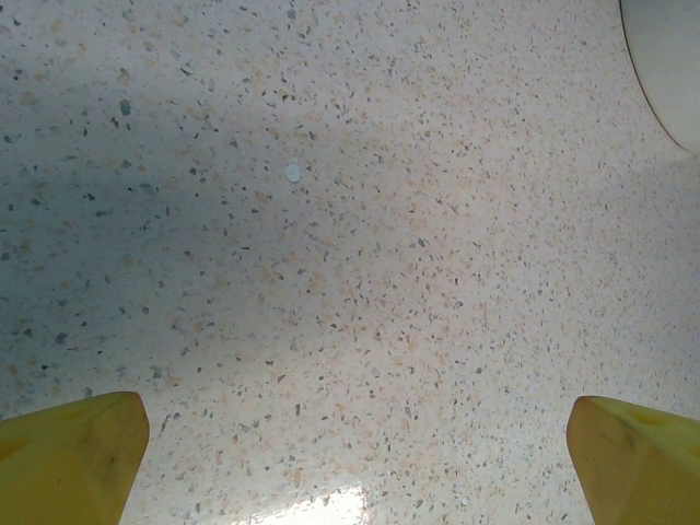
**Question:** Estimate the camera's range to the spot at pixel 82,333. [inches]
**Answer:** 5.1 inches

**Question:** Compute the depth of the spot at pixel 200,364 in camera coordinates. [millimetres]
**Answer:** 146 millimetres

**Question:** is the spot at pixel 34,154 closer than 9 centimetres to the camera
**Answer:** no

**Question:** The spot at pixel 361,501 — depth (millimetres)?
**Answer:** 174 millimetres

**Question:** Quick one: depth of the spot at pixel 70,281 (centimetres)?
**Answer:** 12.9 centimetres

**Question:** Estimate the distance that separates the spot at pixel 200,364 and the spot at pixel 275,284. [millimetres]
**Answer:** 39 millimetres

